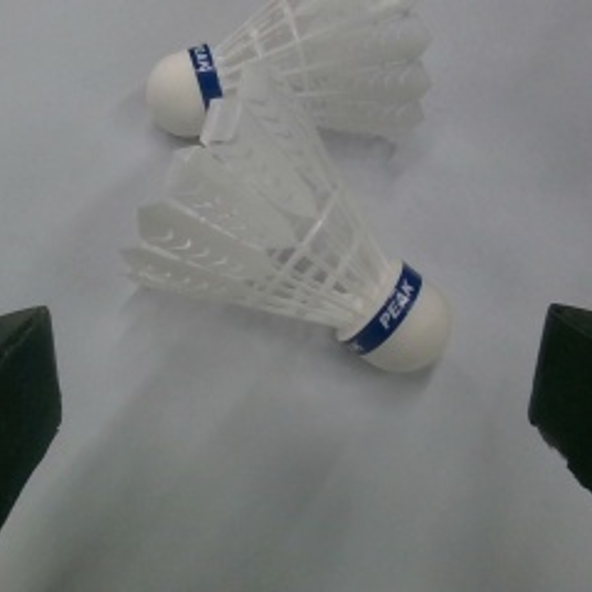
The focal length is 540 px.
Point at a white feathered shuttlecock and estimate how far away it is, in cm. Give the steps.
Location: (341, 45)
Opposite edges: (154, 69), (423, 69)
Span in pixels = 423 − 154 = 269 px
Actual span ≈ 7.8 cm
Distance from the camera = focal length × actual span ÷ span in pixels = 540 × 7.8 ÷ 269 = 15.7 cm
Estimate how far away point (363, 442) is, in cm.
13.5
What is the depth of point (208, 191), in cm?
10.6
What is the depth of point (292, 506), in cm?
12.5
